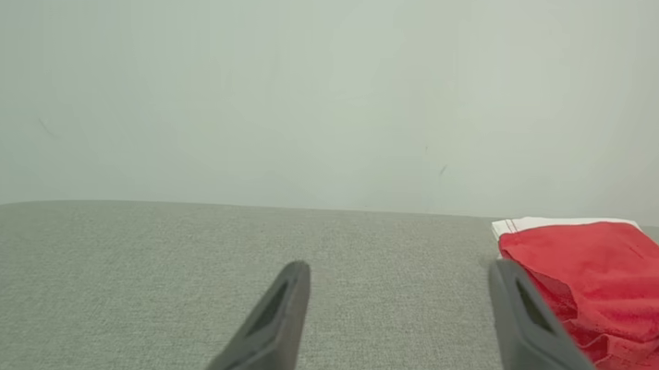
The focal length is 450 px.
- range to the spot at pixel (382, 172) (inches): 26.7
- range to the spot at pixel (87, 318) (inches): 11.4
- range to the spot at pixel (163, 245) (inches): 15.0
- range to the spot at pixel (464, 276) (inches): 13.6
